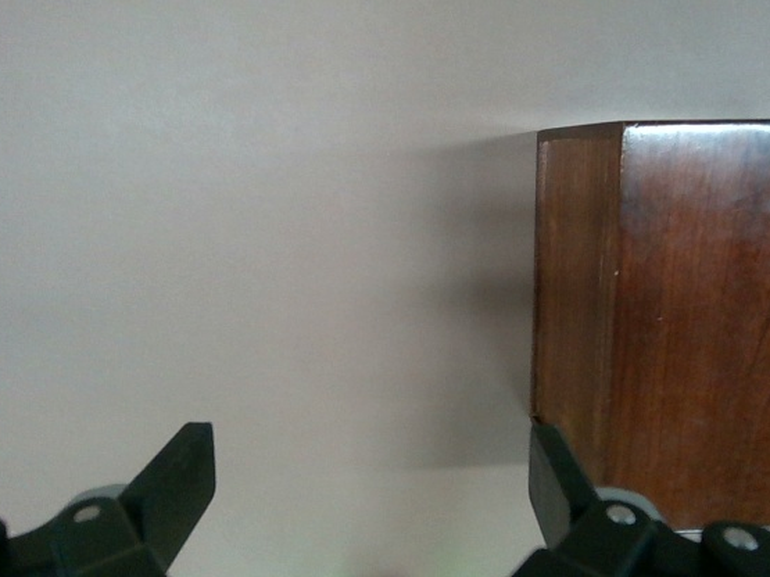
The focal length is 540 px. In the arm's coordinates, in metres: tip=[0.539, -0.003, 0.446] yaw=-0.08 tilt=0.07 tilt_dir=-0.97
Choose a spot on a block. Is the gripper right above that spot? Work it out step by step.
Block: pixel (688, 312)
Where the gripper would land: (379, 249)
Error right in the image ≈ 0.243 m
Error up in the image ≈ -0.028 m
Image right, in the arm's axes = (cos(yaw), sin(yaw)) = (cos(-0.08), sin(-0.08)) = (0.997, -0.080)
Image up, in the arm's axes = (-sin(yaw), cos(yaw)) = (0.080, 0.997)
Move = error right × image right + error up × image up = 0.243 × (0.997, -0.080) + (-0.028) × (0.080, 0.997) = (0.240, -0.047) m
Goal = tip + move = (0.539, -0.003) + (0.240, -0.047) = (0.779, -0.050) m
Length of the move = √(0.240² + (-0.047)²) = 0.245 m
Lined up (within 0.02 m)? 0.245 ≥ 0.02, so no
